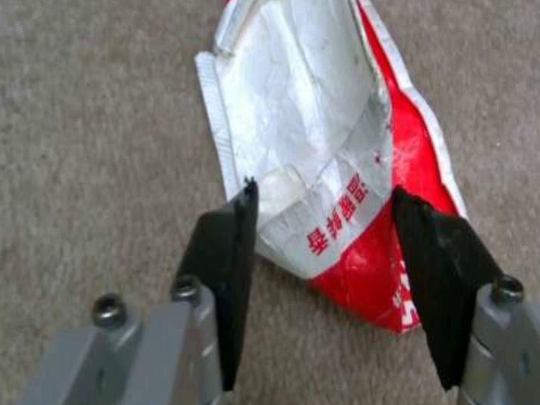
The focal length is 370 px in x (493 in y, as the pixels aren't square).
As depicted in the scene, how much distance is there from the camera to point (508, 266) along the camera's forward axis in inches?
7.18

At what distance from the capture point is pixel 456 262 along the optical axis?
3.46 inches

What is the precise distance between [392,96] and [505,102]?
0.117 meters

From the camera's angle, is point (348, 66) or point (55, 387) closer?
point (55, 387)

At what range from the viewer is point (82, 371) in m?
0.067

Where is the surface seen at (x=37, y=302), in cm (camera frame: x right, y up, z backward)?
(-7.6, -2.5, -12.7)

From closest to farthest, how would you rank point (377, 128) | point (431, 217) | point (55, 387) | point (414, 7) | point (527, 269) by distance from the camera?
1. point (55, 387)
2. point (431, 217)
3. point (377, 128)
4. point (527, 269)
5. point (414, 7)

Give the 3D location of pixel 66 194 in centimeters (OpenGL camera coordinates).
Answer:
(-7.4, 0.2, -14.1)

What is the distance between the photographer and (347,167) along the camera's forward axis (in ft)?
0.431

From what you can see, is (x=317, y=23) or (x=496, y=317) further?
(x=317, y=23)

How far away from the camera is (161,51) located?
0.561 ft

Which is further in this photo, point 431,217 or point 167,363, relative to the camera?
point 431,217

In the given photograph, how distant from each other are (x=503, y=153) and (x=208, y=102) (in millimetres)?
170

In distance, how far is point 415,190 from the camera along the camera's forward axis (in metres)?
0.147

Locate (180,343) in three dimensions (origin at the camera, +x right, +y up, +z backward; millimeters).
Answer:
(-16, -19, -68)

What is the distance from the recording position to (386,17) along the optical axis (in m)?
0.219

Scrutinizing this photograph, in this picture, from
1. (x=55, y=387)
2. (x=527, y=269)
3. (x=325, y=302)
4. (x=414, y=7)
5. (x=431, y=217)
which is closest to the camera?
(x=55, y=387)

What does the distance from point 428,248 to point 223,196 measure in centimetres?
8.5

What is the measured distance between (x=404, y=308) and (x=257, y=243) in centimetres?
5.7

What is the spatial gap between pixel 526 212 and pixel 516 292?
0.154 m

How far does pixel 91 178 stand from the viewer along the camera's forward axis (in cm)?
14.5

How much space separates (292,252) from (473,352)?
66 mm

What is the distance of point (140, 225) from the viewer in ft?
0.471
